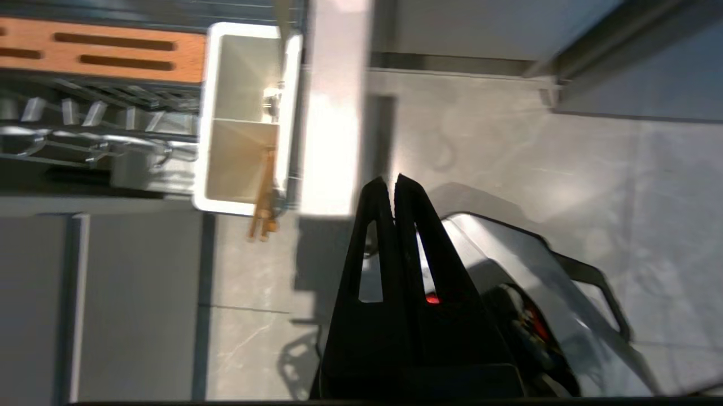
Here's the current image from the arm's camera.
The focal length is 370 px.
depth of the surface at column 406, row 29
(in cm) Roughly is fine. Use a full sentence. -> The distance from the camera to the surface at column 406, row 29 is 68cm.
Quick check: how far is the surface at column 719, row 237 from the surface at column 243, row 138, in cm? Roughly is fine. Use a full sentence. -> A straight line from the surface at column 719, row 237 to the surface at column 243, row 138 would be 113cm long.
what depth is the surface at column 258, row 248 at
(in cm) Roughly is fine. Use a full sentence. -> From the lens, the surface at column 258, row 248 is about 95cm away.
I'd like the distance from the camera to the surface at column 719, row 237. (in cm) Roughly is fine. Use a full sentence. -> The surface at column 719, row 237 lies at roughly 89cm from the camera.
